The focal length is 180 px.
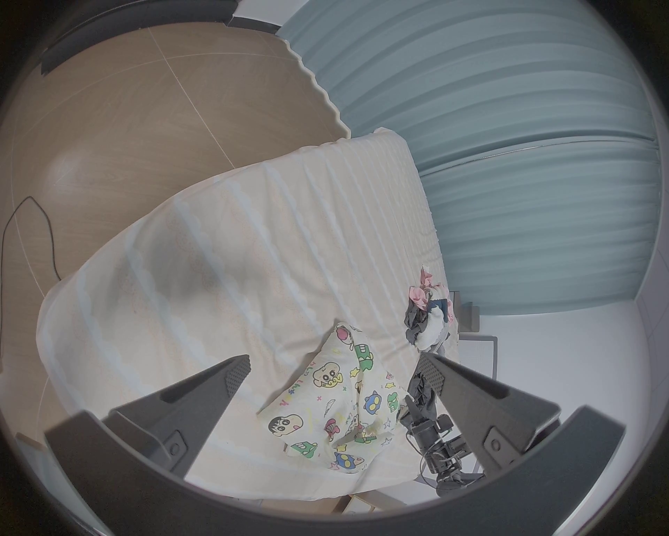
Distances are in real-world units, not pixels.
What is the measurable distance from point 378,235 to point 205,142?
73.8 centimetres

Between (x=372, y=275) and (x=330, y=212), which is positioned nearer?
(x=330, y=212)

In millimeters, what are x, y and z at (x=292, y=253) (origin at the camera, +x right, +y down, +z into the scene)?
(-65, -23, 283)

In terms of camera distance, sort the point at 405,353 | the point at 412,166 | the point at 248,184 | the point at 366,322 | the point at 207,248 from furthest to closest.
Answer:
the point at 412,166 → the point at 405,353 → the point at 366,322 → the point at 248,184 → the point at 207,248

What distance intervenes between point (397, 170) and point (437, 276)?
0.699 m

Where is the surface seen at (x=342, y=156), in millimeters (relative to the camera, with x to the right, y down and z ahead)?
(23, -288, 423)

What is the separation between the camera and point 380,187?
551mm

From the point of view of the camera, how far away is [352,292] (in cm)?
38.4

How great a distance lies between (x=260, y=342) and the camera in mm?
223

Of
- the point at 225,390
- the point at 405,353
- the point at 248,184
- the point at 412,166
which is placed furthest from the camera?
the point at 412,166

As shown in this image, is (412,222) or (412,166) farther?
(412,166)

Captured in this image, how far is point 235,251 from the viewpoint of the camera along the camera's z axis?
0.214m

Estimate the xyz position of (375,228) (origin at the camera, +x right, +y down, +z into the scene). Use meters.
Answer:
(0.114, -0.109, 0.487)

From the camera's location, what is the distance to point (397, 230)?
23.77 inches

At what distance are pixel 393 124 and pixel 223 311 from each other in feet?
4.839

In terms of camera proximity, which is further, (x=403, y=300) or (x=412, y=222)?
(x=412, y=222)

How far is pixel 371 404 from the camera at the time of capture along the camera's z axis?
30.8 cm

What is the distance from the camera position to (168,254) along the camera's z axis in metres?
0.154

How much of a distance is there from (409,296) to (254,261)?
1.838ft

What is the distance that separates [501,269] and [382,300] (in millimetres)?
1620

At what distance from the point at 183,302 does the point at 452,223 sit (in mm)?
1667

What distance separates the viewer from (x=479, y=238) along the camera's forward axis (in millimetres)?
1244

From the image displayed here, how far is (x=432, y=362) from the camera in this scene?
0.080 m
